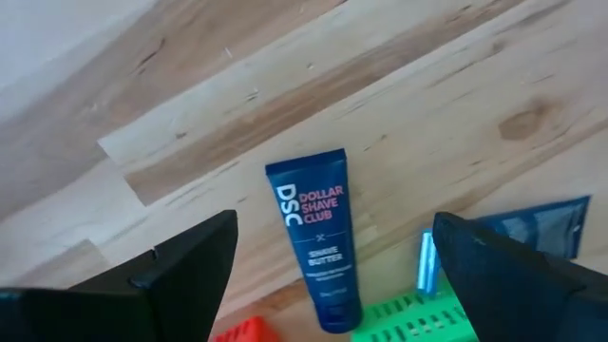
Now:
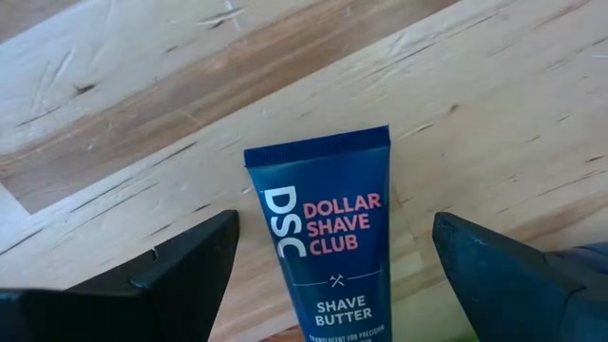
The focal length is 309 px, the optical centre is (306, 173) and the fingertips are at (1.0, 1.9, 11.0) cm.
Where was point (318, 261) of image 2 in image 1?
[309, 227]
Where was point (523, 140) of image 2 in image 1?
[429, 153]
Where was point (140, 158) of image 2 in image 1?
[208, 171]
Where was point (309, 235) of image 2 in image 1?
[303, 211]
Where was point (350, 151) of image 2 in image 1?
[324, 163]
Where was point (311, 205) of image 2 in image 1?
[304, 194]
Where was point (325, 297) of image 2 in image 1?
[314, 248]
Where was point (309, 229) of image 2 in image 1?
[303, 208]
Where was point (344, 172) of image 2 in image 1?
[321, 175]
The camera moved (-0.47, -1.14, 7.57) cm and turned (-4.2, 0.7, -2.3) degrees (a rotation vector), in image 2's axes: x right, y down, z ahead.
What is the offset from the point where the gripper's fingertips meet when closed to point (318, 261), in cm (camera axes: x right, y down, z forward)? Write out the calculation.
Same point in image 1: (309, 227)
Lens distortion: small
With the camera's turn undone = (309, 227) rotated by (4.2, -0.7, 2.3) degrees = (304, 204)
Shift in y = 204 − 261 = -57 px
Pixels from centre = 204 − 173 = 31 px
Depth = (focal length × move down − pixels from centre × move ahead) / shift = (309 × (-1.14) − 31 × 7.57) / (-57) = (-352.26 − 234.67) / (-57) = -586.93 / (-57) = 10.3 cm
Right of the camera = (x − centre x) × depth / focal length = (318 − 306) × 10.3 / 309 = 0.4 cm
Down from the camera = (y − centre y) × depth / focal length = (261 − 173) × 10.3 / 309 = 2.9 cm
From the fingertips = (right, down, depth) − fingertips = (0.4, 2.9, 10.3) − (1.0, 1.9, 11.0) = (-0.6, 1.0, -0.7) cm
Between the fingers? yes
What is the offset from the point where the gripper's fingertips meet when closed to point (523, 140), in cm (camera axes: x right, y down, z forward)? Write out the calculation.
Same point in image 1: (429, 153)
Lens distortion: small
With the camera's turn undone = (429, 153) rotated by (4.2, -0.7, 2.3) degrees = (427, 135)
Shift in x = 427 − 523 = -96 px
Pixels from centre = 427 − 306 = 121 px
Depth = (focal length × move right − pixels from centre × move ahead) / shift = (309 × (-0.47) − 121 × 7.57) / (-96) = (-145.23 − 915.97) / (-96) = -1061.2 / (-96) = 11.1 cm
Right of the camera ≈ 8.0 cm
Down from the camera ≈ -1.2 cm
From the fingertips = (right, down, depth) − fingertips = (8.0, -1.2, 11.1) − (1.0, 1.9, 11.0) = (7.0, -3.1, 0.1) cm
Between the fingers? no
